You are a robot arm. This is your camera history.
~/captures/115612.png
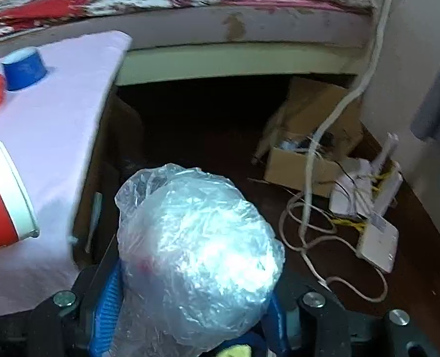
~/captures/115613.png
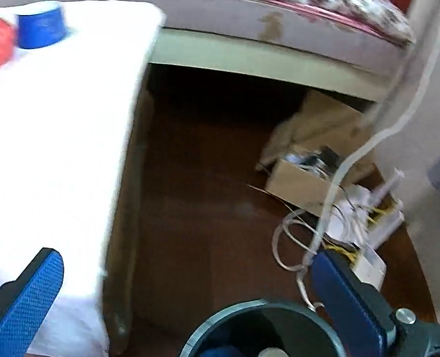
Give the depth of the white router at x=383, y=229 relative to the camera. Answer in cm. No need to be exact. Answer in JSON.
{"estimate_cm": 70}

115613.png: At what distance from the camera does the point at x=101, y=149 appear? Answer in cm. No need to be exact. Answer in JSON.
{"estimate_cm": 22}

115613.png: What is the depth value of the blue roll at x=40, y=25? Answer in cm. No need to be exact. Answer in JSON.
{"estimate_cm": 30}

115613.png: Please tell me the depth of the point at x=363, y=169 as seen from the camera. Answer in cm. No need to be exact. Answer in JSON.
{"estimate_cm": 73}

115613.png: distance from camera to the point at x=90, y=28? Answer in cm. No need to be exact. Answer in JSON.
{"estimate_cm": 39}

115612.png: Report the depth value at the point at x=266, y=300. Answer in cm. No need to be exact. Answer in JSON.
{"estimate_cm": 8}

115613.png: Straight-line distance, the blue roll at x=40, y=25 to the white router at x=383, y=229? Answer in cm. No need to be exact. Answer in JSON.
{"estimate_cm": 85}

